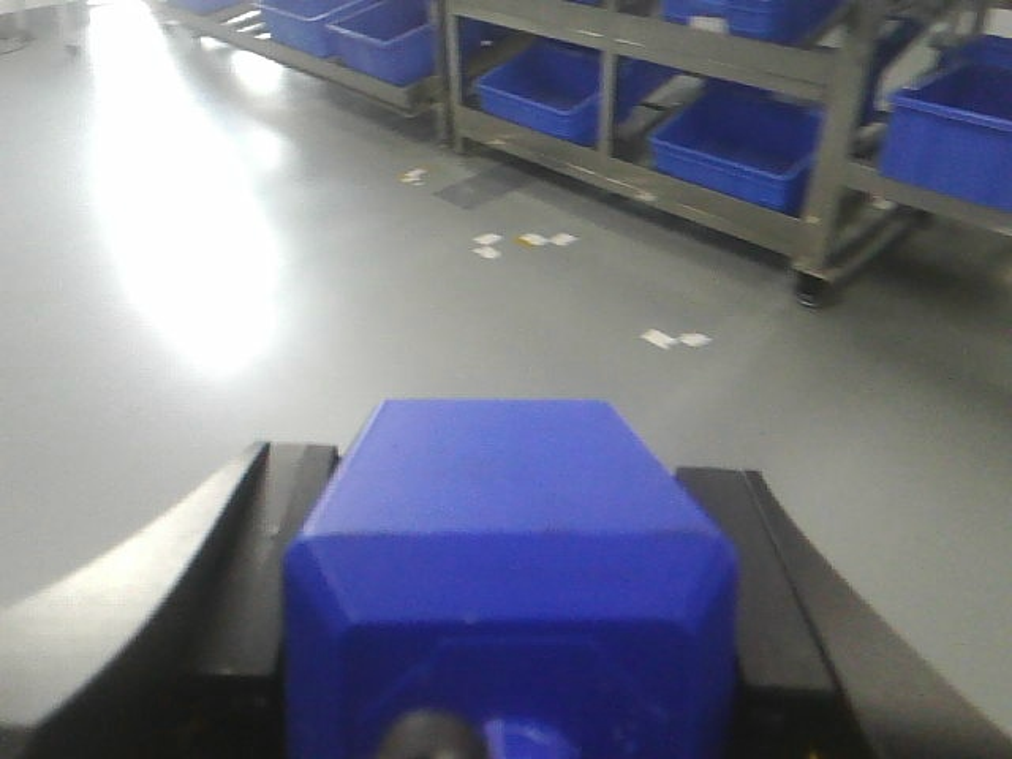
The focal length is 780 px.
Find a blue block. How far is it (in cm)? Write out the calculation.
Location: (500, 565)
Edges: (285, 579), (736, 579)
Size in pixels = 736 - 285 = 451 px
Real size ≈ 4.3 cm
Depth = focal length × real size / size in pixels = 780 × 4.3 / 451 = 7.4 cm
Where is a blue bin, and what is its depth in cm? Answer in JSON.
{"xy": [739, 143], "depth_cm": 214.6}
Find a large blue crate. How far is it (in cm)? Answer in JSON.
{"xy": [951, 125], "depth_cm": 152.2}
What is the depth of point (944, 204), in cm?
159.1
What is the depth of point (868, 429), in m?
1.58
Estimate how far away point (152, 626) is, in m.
0.07
